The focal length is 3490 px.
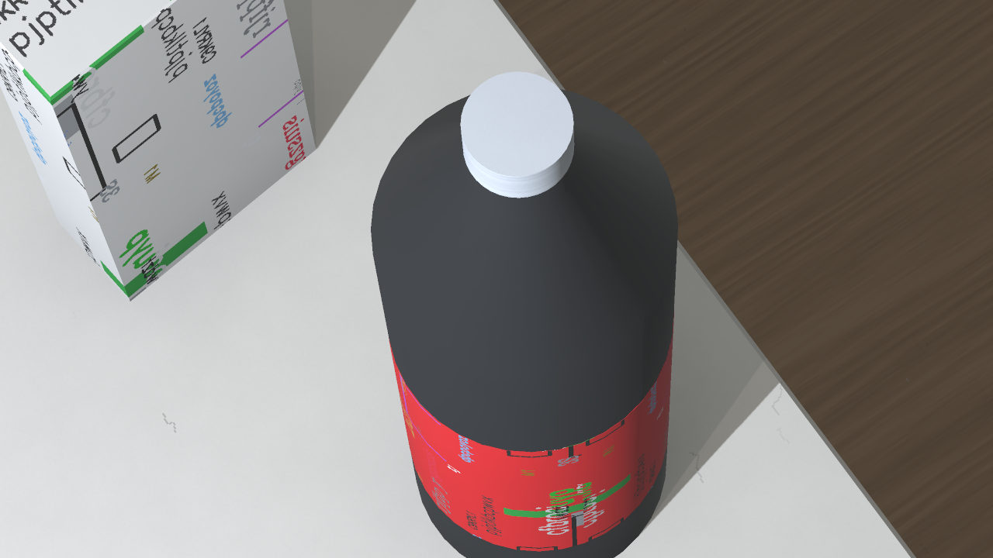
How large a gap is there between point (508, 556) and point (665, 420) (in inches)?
3.25

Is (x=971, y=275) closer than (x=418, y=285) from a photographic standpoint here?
No

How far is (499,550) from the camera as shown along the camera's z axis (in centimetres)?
117.3

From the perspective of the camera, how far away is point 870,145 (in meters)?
2.00

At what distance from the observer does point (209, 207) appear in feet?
4.02

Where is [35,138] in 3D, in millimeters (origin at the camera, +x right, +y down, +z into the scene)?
(-152, -46, 1150)

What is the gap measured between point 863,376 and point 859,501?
0.76 metres

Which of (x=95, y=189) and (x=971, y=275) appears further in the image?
(x=971, y=275)

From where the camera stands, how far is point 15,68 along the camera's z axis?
1.08 m

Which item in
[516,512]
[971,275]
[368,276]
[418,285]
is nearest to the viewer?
[418,285]

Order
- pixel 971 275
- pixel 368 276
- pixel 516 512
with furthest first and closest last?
pixel 971 275, pixel 368 276, pixel 516 512

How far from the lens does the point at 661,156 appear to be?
2007mm

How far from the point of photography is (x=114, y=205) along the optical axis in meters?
1.16

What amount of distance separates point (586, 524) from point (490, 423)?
120 millimetres

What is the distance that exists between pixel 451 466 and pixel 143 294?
0.614 feet

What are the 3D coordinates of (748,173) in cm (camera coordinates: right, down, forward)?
(14.4, -6.1, 200.1)

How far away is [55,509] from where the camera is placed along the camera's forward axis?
1.22 m

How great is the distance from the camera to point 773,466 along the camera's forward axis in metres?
1.21

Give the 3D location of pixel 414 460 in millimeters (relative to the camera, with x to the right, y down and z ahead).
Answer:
(-27, 61, 1163)

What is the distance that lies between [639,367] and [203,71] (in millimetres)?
196

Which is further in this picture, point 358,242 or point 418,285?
point 358,242

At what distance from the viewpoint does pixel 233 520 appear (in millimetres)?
1213

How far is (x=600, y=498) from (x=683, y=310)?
0.13m
